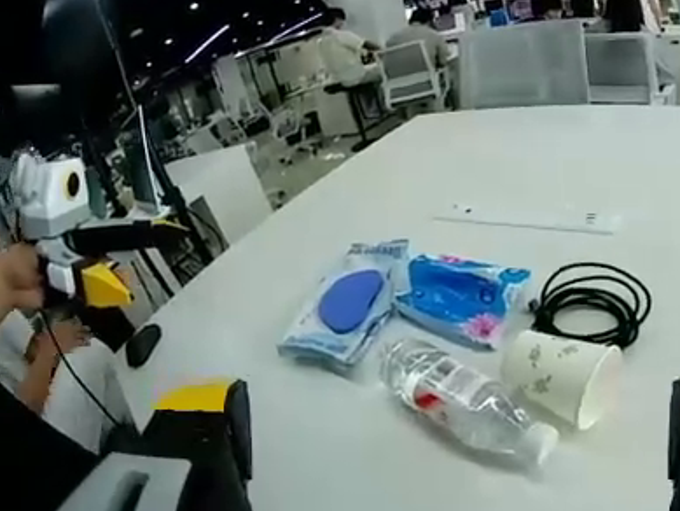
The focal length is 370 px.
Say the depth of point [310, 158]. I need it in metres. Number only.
4.474
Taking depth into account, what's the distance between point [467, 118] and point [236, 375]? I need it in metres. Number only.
0.957
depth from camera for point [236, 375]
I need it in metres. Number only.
0.487
